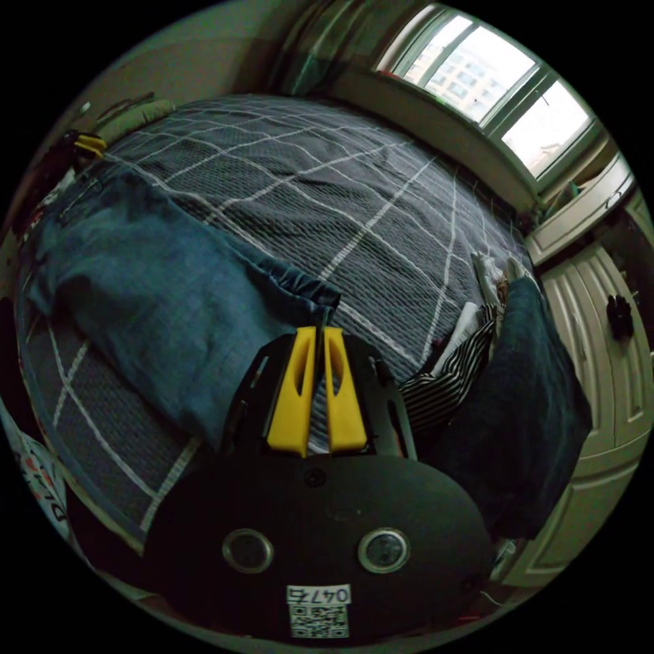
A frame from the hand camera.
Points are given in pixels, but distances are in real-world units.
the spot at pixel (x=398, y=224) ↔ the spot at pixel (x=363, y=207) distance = 11 cm
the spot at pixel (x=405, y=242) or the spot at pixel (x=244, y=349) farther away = the spot at pixel (x=405, y=242)
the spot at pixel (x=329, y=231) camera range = 37 cm
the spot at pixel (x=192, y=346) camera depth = 21 cm
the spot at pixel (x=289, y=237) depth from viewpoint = 33 cm
